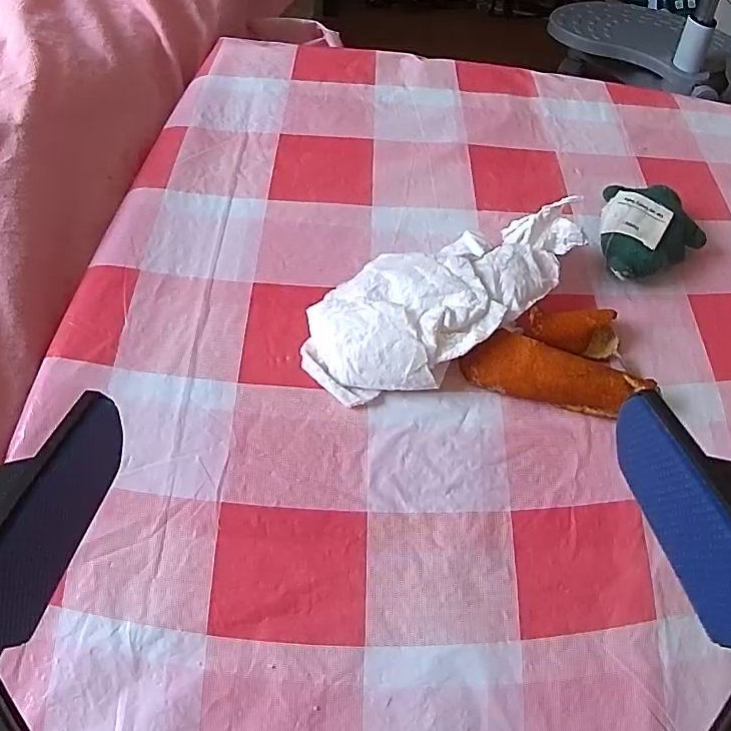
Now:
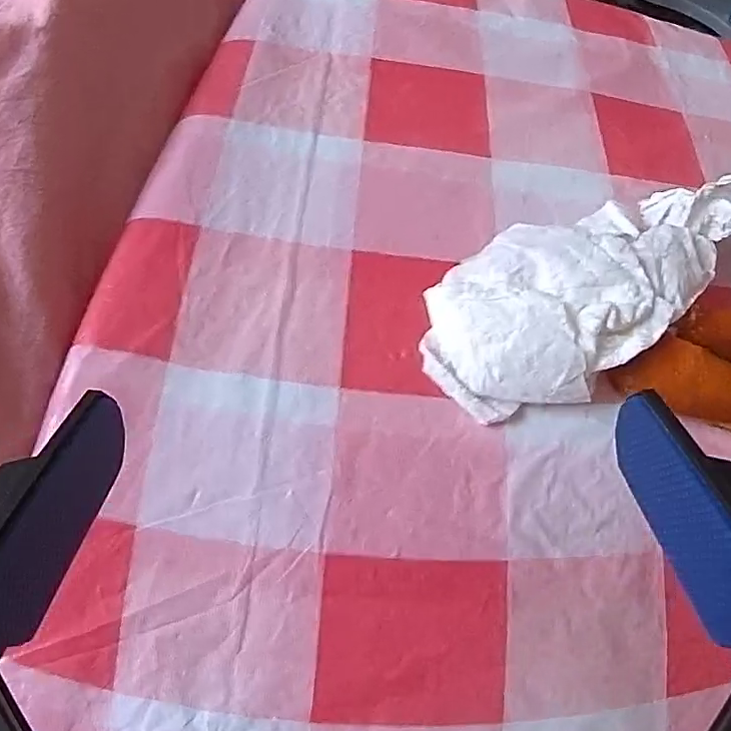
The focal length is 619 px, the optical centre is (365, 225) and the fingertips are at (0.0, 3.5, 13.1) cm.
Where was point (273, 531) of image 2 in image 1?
[184, 486]
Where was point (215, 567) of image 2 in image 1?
[140, 512]
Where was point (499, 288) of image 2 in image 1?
[358, 302]
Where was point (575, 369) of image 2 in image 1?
[418, 360]
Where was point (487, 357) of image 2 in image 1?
[348, 355]
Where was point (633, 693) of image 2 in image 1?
[486, 631]
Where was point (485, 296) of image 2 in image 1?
[347, 309]
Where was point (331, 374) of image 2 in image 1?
[234, 372]
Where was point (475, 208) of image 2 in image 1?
[354, 246]
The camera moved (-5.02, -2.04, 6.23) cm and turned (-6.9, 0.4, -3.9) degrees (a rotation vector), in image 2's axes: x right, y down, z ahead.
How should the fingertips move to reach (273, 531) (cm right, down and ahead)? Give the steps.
In image 1: (184, 486)
Lens distortion: significant, but it mostly cancels in the depth
Without the rotation = (184, 486) rotated by (6.9, -0.4, 3.9) degrees = (173, 390)
Shift in y = 390 - 531 = -141 px
Pixels from centre = 390 - 225 = 165 px
Depth = (focal length × move down - pixels from centre × move ahead) / shift = (619 × (-2.04) - 165 × 6.23) / (-141) = (-1262.76 - 1027.95) / (-141) = -2290.71 / (-141) = 16.2 cm
Right of the camera ≈ -2.6 cm
Down from the camera ≈ 8.8 cm
From the fingertips = (right, down, depth) - fingertips = (-2.6, 8.8, 16.2) - (0.0, 3.5, 13.1) = (-2.6, 5.3, 3.1) cm
Between the fingers? no
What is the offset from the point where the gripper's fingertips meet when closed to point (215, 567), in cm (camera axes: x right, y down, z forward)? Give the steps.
In image 1: (140, 512)
Lens distortion: significant, but it mostly cancels in the depth
Without the rotation = (140, 512) rotated by (6.9, -0.4, 3.9) degrees = (130, 411)
Shift in y = 411 - 567 = -156 px
Pixels from centre = 411 - 225 = 186 px
Depth = (focal length × move down - pixels from centre × move ahead) / shift = (619 × (-2.04) - 186 × 6.23) / (-156) = (-1262.76 - 1158.78) / (-156) = -2421.54 / (-156) = 15.5 cm
Right of the camera ≈ -4.3 cm
Down from the camera ≈ 9.8 cm
From the fingertips = (right, down, depth) - fingertips = (-4.3, 9.8, 15.5) - (0.0, 3.5, 13.1) = (-4.3, 6.3, 2.4) cm
Between the fingers? no
